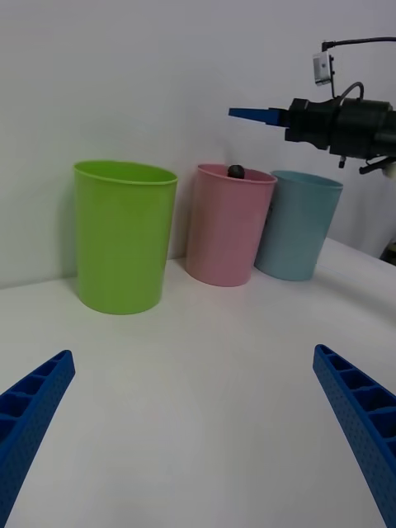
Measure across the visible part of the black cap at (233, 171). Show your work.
True size ≈ 3.1 cm
Edges: (227, 171), (244, 171)
Size in the image = 244 − 227 = 17 px
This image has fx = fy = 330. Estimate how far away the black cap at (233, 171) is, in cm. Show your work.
Distance from the camera = focal length × true size / size in the image = 330 × 3.1 / 17 = 60.2 cm
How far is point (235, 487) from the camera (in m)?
0.297
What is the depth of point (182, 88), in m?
0.561
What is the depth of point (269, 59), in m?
0.636
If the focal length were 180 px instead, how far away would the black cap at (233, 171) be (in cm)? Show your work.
Distance from the camera = focal length × true size / size in the image = 180 × 3.1 / 17 = 32.8 cm
